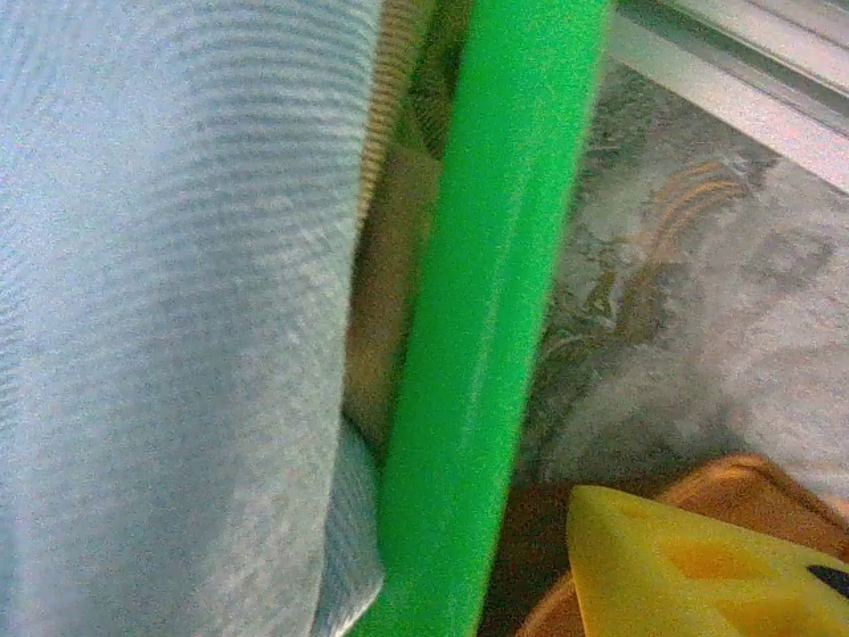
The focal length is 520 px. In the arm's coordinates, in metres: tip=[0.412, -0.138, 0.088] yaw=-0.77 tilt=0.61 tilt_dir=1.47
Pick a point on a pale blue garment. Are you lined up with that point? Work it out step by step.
Pale blue garment: pixel (181, 136)
Where the gripper would land, going straight down: (432, 515)
Gap right in the picture ~ -0.002 m
Gap up in the picture ~ 0.052 m
Picture right, in the arm's axes = (cos(yaw), sin(yaw)) = (cos(-0.77), sin(-0.77)) = (0.718, -0.696)
Picture up, in the arm's axes = (-sin(yaw), cos(yaw)) = (0.696, 0.718)
Move = gap right * picture right + gap up * picture up = -0.002 * (0.718, -0.696) + 0.052 * (0.696, 0.718) = (0.035, 0.039) m
Goal = tip + move = (0.412, -0.138) + (0.035, 0.039) = (0.447, -0.099) m
Length of the move = sqrt(0.035**2 + 0.039**2) = 0.052 m
Lined up (within 0.02 m)? 0.052 >= 0.02, so no
